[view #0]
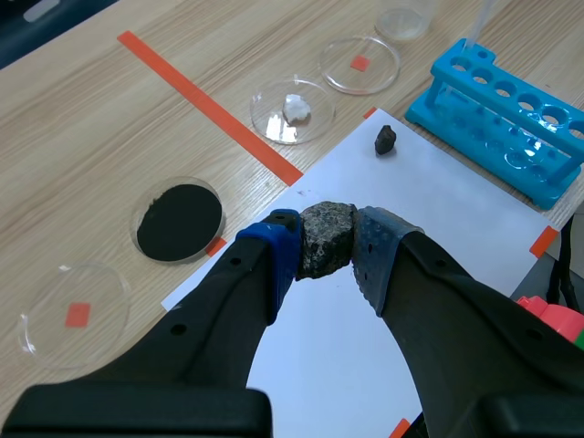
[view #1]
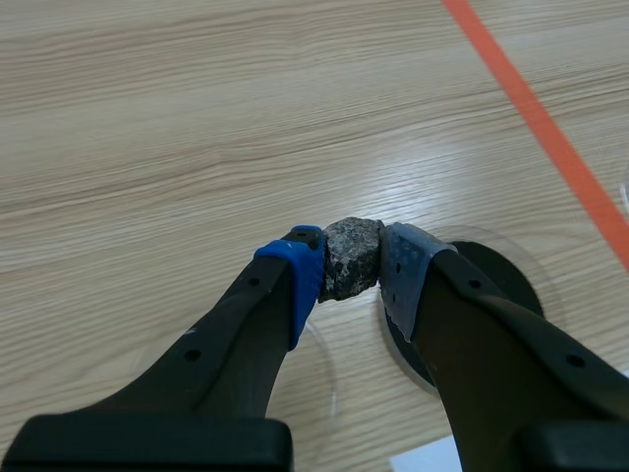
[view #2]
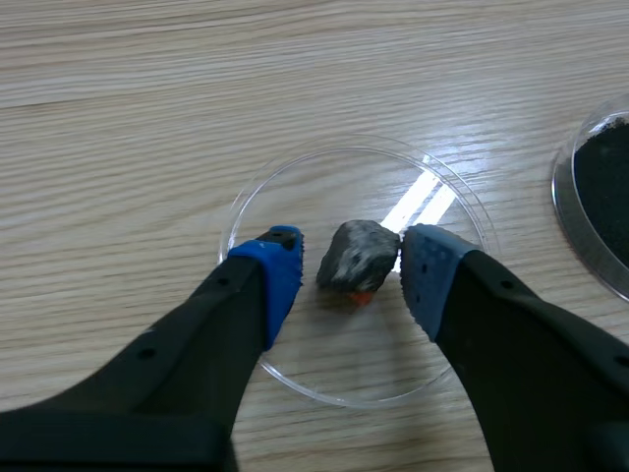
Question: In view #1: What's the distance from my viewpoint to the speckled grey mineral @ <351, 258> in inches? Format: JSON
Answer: {"answer_in": 5.1}

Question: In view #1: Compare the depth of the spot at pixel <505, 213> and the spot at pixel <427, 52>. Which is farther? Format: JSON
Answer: {"answer": "spot at pixel <427, 52>"}

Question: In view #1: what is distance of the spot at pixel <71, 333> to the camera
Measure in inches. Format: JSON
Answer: {"answer_in": 7.0}

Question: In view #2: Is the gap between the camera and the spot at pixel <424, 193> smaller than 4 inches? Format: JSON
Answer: {"answer": false}

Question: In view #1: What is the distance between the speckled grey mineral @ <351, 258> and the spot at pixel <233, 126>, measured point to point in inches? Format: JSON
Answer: {"answer_in": 5.8}

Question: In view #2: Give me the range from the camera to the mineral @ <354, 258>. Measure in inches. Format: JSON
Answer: {"answer_in": 4.9}

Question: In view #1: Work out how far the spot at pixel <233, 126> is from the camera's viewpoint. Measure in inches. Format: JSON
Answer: {"answer_in": 9.4}

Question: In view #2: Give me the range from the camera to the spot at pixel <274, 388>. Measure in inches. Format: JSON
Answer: {"answer_in": 4.6}

